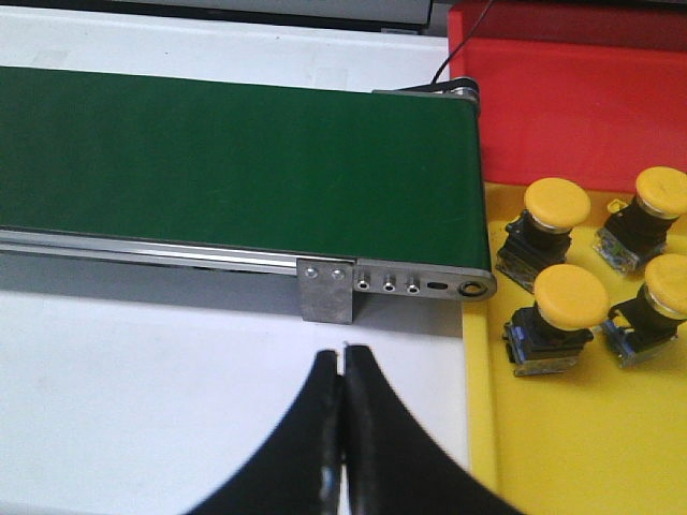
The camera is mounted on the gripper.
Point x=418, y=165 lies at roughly 34.3 centimeters from the camera.
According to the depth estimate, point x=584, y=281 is 28.1 centimeters from the camera.
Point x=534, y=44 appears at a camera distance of 54.6 centimeters.
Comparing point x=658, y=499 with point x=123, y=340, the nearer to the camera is point x=658, y=499.
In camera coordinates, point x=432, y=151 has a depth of 35.2 centimeters.
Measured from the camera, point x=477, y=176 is 34.0 centimeters away.
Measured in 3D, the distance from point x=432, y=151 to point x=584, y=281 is 12.7 centimeters.
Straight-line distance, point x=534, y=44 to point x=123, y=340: 47.6 centimeters.
